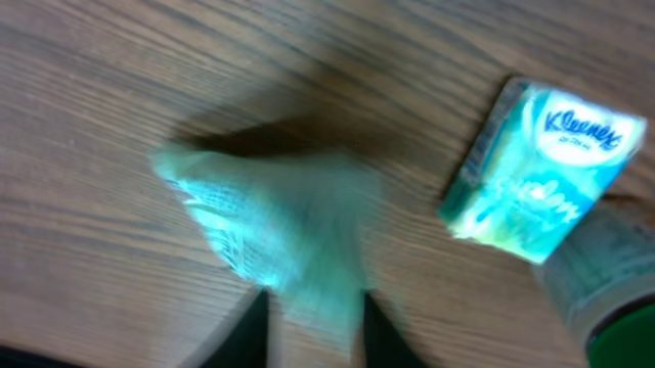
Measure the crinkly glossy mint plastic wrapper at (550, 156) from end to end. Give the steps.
Physical size ≈ 7.3 cm
Opposite edges: (500, 249), (582, 98)
Apparent size = √((582 − 500)² + (249 − 98)²) = 172 px
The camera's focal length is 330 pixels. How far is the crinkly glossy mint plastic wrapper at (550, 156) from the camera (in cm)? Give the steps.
Depth = focal length × physical size / apparent size = 330 × 7.3 / 172 = 14.0 cm
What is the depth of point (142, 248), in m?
0.217
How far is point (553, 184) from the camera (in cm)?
13.7
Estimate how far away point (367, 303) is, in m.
0.081
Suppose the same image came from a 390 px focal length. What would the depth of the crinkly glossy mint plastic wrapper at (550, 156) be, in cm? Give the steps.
Depth = focal length × physical size / apparent size = 390 × 7.3 / 172 = 16.6 cm
